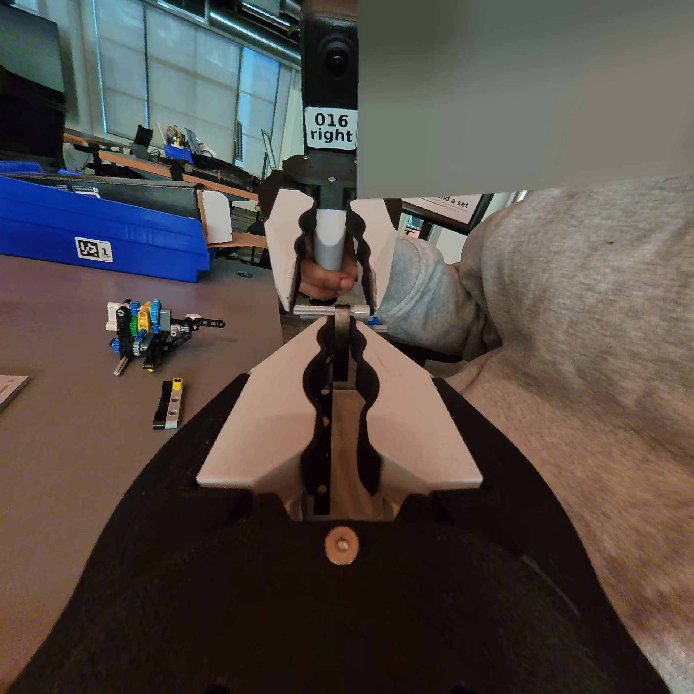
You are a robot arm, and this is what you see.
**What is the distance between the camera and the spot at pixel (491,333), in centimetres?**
34.4 centimetres.

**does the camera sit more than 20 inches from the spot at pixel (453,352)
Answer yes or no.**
No

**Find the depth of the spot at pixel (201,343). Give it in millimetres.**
It's 338 millimetres away.

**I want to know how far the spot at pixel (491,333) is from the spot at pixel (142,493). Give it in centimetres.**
Looks like 35.7 centimetres.

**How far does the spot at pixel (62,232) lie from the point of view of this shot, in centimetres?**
I'd say 39.7 centimetres.

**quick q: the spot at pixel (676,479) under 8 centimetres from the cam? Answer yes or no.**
No

